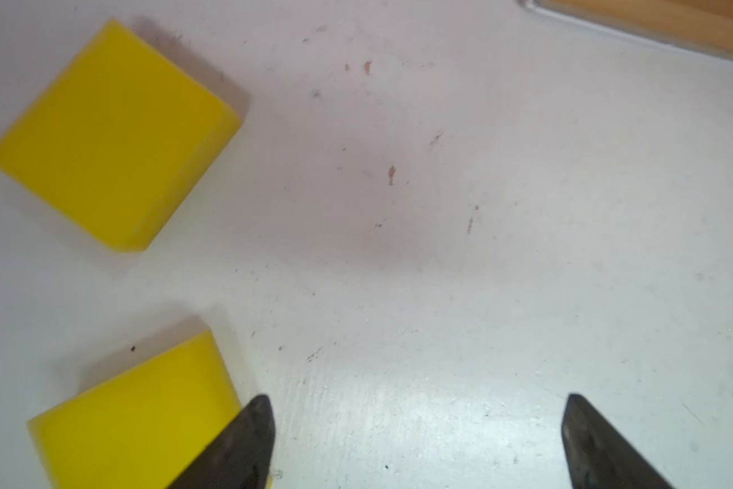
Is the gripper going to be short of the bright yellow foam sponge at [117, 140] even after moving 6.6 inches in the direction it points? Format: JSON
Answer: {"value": false}
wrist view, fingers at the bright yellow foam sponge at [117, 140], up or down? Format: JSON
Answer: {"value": "up"}
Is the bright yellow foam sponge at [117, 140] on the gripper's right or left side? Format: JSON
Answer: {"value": "left"}
